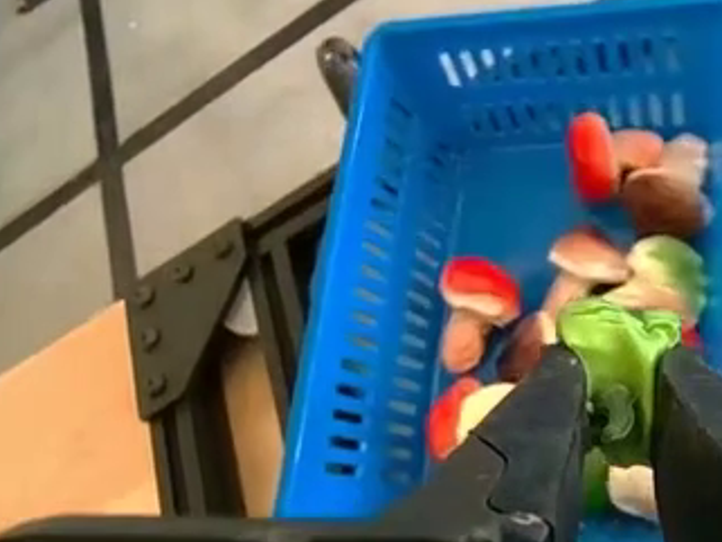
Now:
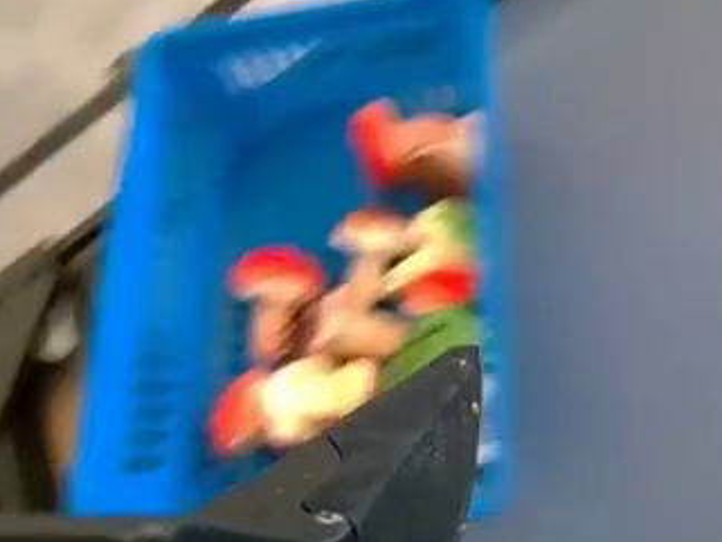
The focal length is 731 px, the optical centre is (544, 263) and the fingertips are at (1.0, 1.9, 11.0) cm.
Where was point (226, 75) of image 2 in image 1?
[444, 72]
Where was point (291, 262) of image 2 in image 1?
[492, 279]
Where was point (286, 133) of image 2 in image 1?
[492, 138]
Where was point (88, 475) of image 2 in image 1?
[296, 476]
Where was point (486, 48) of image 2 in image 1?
out of view
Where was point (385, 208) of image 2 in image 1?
[592, 230]
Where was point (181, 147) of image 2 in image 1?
[394, 144]
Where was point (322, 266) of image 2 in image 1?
[522, 288]
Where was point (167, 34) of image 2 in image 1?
[394, 25]
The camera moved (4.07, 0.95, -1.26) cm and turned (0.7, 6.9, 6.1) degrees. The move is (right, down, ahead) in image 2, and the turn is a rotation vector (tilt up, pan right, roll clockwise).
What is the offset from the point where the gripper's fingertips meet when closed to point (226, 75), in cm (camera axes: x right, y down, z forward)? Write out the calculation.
In image 1: (444, 72)
Lens distortion: small
With the camera's turn undone = (444, 72) rotated by (-0.7, -6.9, -6.1) degrees = (333, 93)
Shift in x = 333 - 226 = 107 px
Pixels from centre = 333 - 544 = -211 px
Depth = (focal length * move right - pixels from centre * move ahead) / shift = (731 * 4.07 - (-211) * (-1.26)) / 107 = (2975.17 - 265.86) / 107 = 2709.31 / 107 = 25.3 cm
Right of the camera = (x - centre x) * depth / focal length = (226 - 544) * 25.3 / 731 = -11.0 cm
Down from the camera = (y - centre y) * depth / focal length = (75 - 263) * 25.3 / 731 = -6.5 cm
Offset = (right, down, depth) - fingertips = (-11.0, -6.5, 25.3) - (1.0, 1.9, 11.0) = (-12.0, -8.4, 14.3) cm
Between the fingers? no
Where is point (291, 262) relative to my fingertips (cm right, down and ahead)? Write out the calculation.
In image 1: (492, 279)
Lens distortion: small
With the camera's turn undone = (492, 279) rotated by (-0.7, -6.9, -6.1) degrees = (405, 299)
Shift in x = 405 - 291 = 114 px
Pixels from centre = 405 - 544 = -139 px
Depth = (focal length * move right - pixels from centre * move ahead) / shift = (731 * 4.07 - (-139) * (-1.26)) / 114 = (2975.17 - 175.14) / 114 = 2800.03 / 114 = 24.6 cm
Right of the camera = (x - centre x) * depth / focal length = (291 - 544) * 24.6 / 731 = -8.5 cm
Down from the camera = (y - centre y) * depth / focal length = (262 - 263) * 24.6 / 731 = 0.0 cm
Offset = (right, down, depth) - fingertips = (-8.5, 0.0, 24.6) - (1.0, 1.9, 11.0) = (-9.5, -1.9, 13.6) cm
Between the fingers? no
